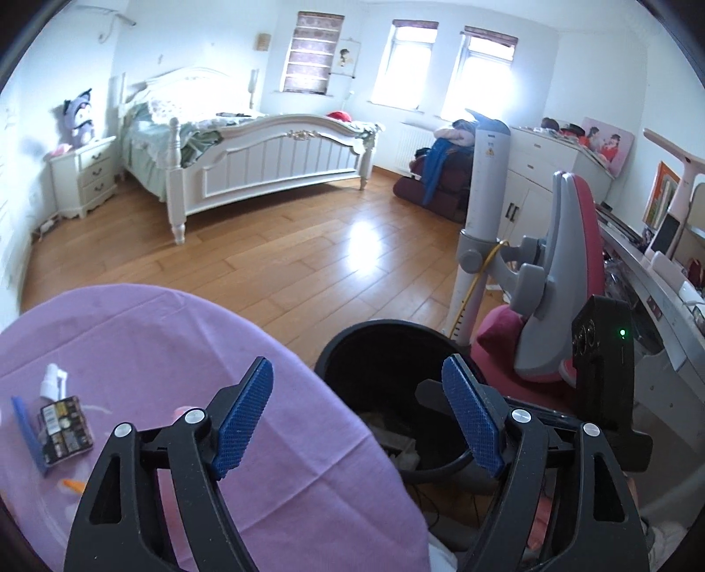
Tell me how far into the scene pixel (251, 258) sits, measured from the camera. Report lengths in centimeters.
130.0 centimeters

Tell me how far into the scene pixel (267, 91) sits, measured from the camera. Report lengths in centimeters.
288.1 centimeters

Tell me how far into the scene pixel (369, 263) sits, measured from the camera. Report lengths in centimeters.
147.1 centimeters

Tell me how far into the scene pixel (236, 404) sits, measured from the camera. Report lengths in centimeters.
8.2 centimeters

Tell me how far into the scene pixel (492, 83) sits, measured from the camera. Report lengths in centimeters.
205.8 centimeters

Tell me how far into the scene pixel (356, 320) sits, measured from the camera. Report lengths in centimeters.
109.4 centimeters

